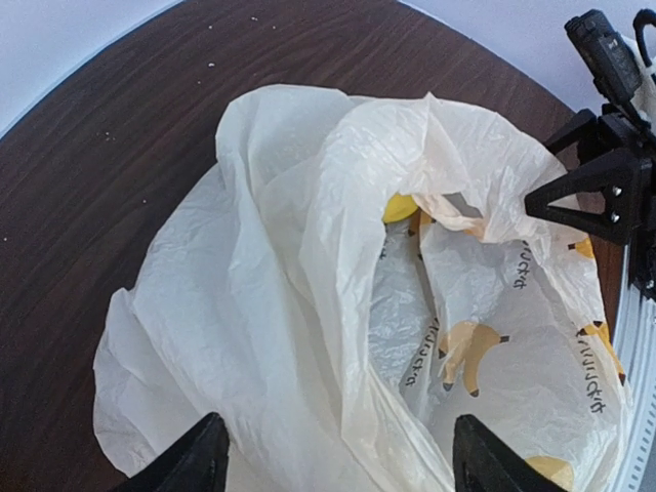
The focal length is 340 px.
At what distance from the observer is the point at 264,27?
36.8 centimetres

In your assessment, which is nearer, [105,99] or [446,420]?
[446,420]

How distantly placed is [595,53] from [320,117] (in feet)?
0.610

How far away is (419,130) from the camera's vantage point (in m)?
0.171

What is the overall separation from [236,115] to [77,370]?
221 mm

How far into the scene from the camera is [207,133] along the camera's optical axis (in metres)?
0.291

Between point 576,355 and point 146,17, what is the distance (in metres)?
0.602

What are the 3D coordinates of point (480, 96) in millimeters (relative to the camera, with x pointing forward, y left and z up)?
(382, -182, 203)

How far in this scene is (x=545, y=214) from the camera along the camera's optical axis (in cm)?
19.4

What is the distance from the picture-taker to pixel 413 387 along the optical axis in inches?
9.04

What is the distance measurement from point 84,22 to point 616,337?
73.7 cm

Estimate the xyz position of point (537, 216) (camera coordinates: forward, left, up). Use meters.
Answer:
(0.198, -0.131, 0.026)

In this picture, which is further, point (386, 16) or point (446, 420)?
point (386, 16)

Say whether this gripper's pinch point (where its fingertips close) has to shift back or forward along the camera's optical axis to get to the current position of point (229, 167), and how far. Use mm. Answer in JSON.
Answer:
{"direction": "forward", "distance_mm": 93}

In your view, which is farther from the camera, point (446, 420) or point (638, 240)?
point (638, 240)

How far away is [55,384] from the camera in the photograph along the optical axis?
0.622 ft

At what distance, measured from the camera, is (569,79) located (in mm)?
433

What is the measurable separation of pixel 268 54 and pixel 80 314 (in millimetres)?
329

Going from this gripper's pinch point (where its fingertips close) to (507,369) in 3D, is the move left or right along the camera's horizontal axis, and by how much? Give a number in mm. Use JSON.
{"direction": "right", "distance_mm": 112}

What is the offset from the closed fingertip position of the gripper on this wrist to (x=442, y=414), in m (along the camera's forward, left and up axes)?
(0.117, -0.070, -0.054)

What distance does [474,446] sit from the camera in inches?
2.99

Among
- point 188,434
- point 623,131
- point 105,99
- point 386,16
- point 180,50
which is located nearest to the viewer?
point 188,434

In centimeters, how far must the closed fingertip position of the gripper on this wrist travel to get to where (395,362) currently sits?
15.8

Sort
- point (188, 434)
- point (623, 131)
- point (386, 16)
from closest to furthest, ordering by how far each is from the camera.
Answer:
point (188, 434) → point (623, 131) → point (386, 16)

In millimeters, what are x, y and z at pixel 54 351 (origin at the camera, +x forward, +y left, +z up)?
(199, 218, -73)

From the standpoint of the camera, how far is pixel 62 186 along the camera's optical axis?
9.74 inches

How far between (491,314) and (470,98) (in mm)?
277
